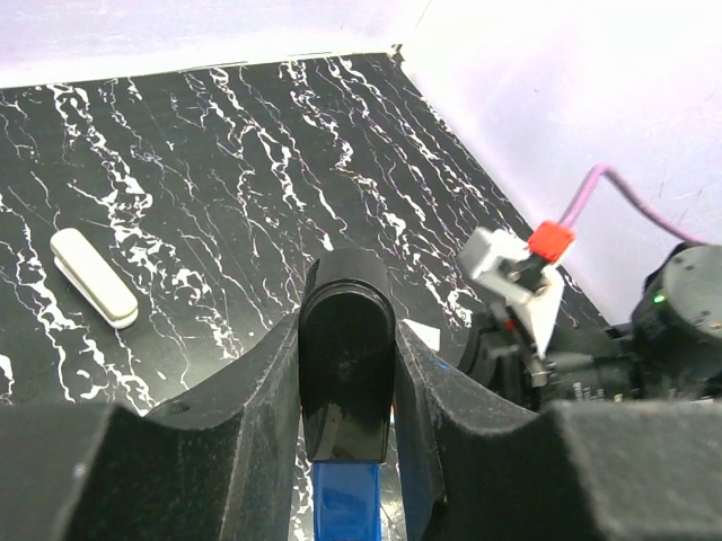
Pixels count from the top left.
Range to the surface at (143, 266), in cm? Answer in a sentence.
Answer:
The depth of the surface at (143, 266) is 49.0 cm.
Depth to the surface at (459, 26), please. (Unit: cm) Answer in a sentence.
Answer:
Seen from the camera, the surface at (459, 26) lies at a depth of 81.7 cm.
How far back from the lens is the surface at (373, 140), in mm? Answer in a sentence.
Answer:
The distance between the lens and the surface at (373, 140) is 744 mm.
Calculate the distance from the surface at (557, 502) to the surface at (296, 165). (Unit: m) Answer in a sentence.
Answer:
Measured point to point, the surface at (557, 502) and the surface at (296, 165) are 0.645 m apart.
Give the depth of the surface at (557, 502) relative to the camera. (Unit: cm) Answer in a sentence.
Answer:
Along the camera's viewing axis, the surface at (557, 502) is 3.9 cm out.
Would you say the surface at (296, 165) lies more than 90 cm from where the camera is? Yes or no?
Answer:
no
